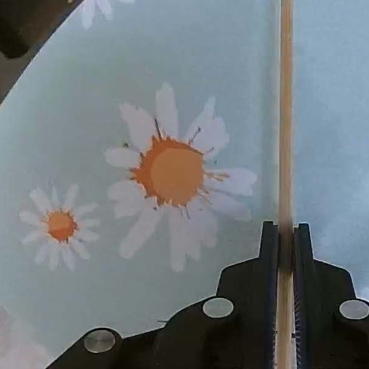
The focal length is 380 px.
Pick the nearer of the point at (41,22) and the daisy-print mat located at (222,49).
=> daisy-print mat located at (222,49)
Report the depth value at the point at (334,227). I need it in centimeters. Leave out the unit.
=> 13.8
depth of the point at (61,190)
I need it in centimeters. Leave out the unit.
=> 15.5
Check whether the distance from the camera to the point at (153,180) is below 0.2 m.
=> Yes
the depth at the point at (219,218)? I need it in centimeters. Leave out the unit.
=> 14.5
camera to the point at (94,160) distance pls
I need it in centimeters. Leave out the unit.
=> 15.4
